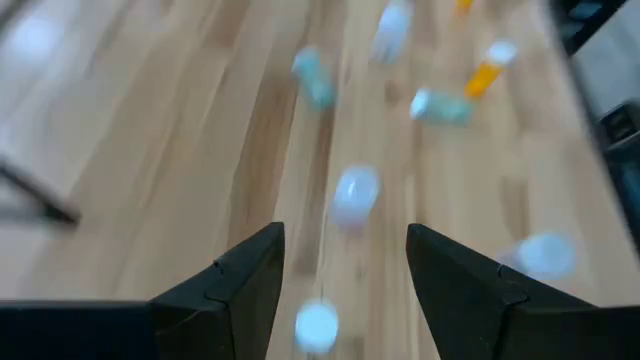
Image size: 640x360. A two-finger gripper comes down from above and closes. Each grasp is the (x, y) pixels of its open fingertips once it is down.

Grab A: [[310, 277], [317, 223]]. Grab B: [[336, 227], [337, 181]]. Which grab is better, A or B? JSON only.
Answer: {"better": "B", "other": "misses"}

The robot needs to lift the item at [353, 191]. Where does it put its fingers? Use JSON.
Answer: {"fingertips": [[324, 191], [378, 218]]}

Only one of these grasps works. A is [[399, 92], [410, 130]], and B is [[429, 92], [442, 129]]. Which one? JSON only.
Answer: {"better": "B", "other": "misses"}

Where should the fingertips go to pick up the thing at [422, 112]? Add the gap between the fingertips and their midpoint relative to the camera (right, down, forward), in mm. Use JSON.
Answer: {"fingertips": [[430, 128], [441, 93]], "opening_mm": 60, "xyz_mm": [132, -84, 374]}

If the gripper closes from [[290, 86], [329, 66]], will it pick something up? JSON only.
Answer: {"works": true}

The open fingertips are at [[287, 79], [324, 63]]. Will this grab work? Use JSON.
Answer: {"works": true}

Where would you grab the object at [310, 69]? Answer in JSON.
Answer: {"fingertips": [[298, 87], [330, 77]]}

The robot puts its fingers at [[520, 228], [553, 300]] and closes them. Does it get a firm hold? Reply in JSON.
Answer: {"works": true}

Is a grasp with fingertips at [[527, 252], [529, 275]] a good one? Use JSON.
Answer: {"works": false, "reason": "too_narrow"}

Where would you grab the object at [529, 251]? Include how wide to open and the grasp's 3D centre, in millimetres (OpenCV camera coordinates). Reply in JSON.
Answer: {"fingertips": [[526, 236], [528, 292]], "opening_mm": 49, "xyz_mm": [172, 67, 268]}

